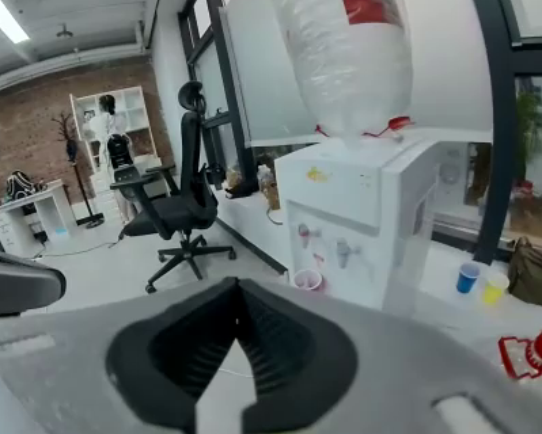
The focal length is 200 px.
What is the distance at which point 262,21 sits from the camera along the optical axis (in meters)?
0.987

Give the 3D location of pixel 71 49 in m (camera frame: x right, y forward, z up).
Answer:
(-2.939, 1.529, 2.430)

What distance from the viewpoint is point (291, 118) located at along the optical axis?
124.0 cm

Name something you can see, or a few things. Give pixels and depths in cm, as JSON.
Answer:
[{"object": "red cup", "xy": [307, 280], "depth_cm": 57.0}]

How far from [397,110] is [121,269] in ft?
6.629

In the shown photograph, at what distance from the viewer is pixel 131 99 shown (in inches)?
89.87

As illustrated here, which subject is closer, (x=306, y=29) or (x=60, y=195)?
(x=306, y=29)

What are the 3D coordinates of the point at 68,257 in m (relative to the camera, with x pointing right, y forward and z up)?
(-2.199, 1.659, -0.562)

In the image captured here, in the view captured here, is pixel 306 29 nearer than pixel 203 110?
Yes

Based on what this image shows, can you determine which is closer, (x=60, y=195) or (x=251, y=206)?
(x=251, y=206)

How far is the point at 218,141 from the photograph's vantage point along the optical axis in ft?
7.669

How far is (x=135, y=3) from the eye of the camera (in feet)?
4.424

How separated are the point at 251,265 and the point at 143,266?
3.031 ft

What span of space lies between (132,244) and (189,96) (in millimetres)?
1665

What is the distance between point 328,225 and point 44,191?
3403mm

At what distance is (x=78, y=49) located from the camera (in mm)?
1504

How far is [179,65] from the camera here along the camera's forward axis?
1.919 m

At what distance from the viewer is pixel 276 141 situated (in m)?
1.451
